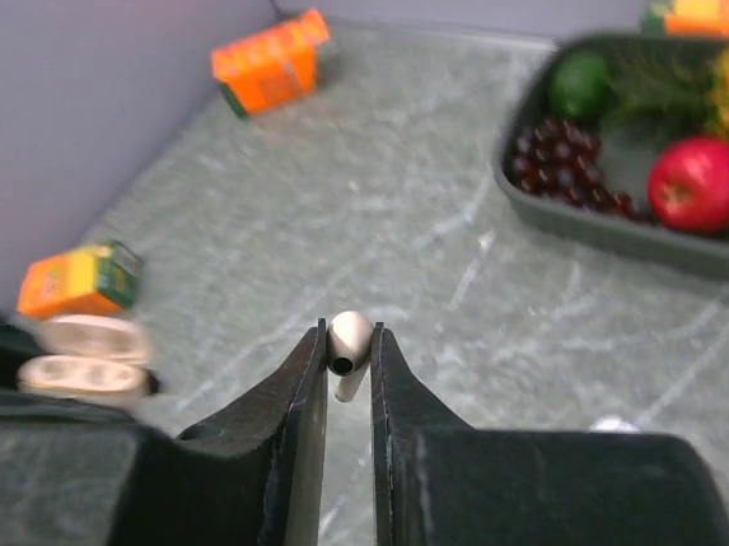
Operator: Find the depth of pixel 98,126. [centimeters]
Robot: 68.7 centimeters
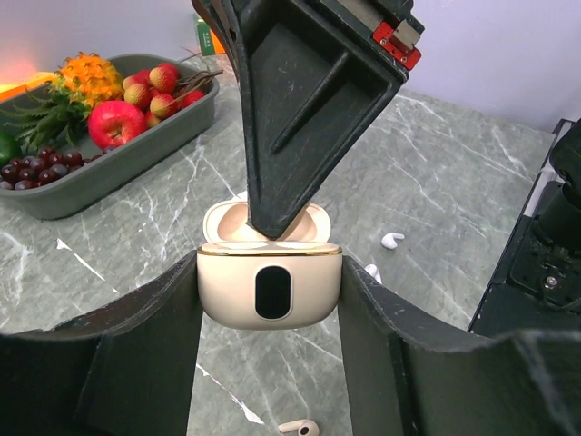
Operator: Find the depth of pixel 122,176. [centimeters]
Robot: 47.4 centimeters
